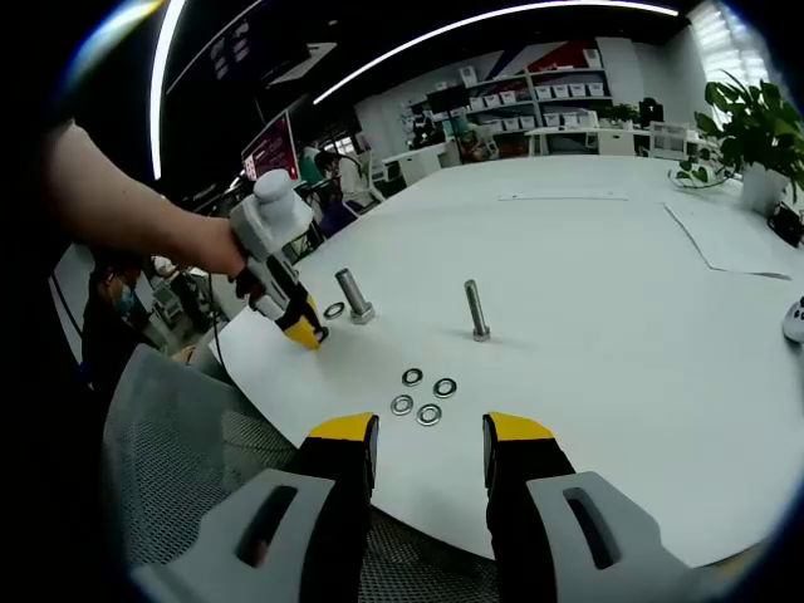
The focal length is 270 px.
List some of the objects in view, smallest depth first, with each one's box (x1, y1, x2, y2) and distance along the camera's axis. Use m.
silver metal bolt: [465, 280, 490, 342], 0.237 m
silver metal bolt: [335, 269, 374, 324], 0.319 m

